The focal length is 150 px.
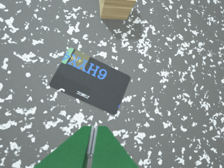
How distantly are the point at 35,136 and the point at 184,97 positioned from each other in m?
0.190

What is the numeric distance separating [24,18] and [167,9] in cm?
20.0

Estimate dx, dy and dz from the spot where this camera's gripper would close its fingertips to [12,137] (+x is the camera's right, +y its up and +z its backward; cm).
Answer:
(-9.1, -2.5, -5.2)

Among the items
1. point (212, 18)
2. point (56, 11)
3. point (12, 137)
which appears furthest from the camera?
point (212, 18)

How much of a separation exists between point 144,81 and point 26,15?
0.167 meters

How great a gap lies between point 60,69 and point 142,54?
110 mm

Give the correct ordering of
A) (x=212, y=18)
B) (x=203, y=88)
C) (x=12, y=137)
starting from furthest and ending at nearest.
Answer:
1. (x=212, y=18)
2. (x=203, y=88)
3. (x=12, y=137)

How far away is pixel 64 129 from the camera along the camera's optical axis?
0.165 meters

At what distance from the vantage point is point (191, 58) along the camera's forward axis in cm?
21.9

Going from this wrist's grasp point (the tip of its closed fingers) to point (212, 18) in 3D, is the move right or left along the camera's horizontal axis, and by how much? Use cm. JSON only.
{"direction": "right", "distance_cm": 17.7}

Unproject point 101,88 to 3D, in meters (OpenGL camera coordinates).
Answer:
(-0.013, -0.006, -0.182)

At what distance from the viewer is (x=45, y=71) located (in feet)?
0.565

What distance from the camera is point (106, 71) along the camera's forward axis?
0.187 metres

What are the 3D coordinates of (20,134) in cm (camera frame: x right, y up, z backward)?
(-9.7, -5.3, -15.5)

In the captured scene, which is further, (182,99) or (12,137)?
(182,99)

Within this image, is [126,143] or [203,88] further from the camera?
[203,88]

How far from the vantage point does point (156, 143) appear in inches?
7.26

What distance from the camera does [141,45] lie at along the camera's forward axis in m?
0.205

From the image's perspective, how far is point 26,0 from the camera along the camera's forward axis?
183 mm

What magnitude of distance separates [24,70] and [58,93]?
0.149 ft

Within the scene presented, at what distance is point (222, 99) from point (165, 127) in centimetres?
10.4

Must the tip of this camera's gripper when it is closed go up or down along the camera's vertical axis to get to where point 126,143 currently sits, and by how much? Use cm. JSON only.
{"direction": "down", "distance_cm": 4.0}

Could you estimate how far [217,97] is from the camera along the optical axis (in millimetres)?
216

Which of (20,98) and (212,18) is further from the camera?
(212,18)

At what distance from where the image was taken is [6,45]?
0.553ft

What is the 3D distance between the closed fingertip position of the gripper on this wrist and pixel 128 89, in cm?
9.7

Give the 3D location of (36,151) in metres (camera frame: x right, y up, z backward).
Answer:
(-0.079, -0.071, -0.156)
